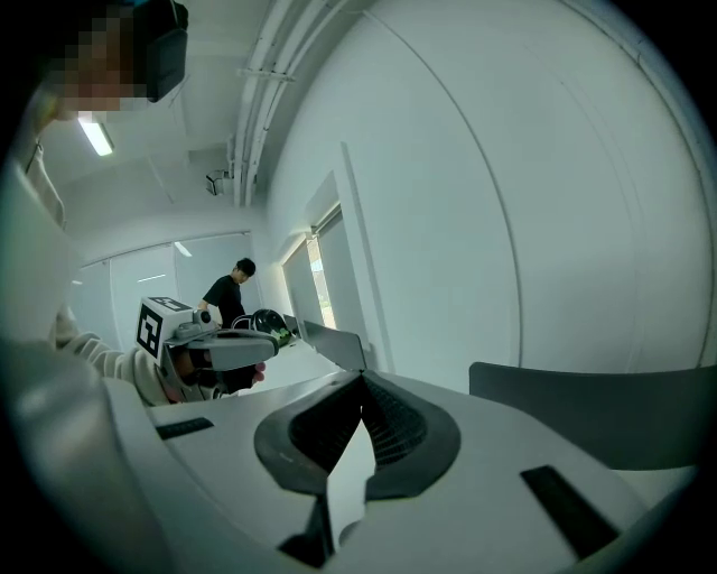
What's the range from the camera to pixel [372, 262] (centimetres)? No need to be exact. ~73 centimetres
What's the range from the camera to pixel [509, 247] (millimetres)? ~329 millimetres
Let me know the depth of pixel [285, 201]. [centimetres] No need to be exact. ~154 centimetres
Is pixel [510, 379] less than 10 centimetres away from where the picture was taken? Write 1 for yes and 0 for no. 0
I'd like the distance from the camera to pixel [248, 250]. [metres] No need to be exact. ~2.26 metres
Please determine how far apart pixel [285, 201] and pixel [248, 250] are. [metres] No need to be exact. ~1.23 metres
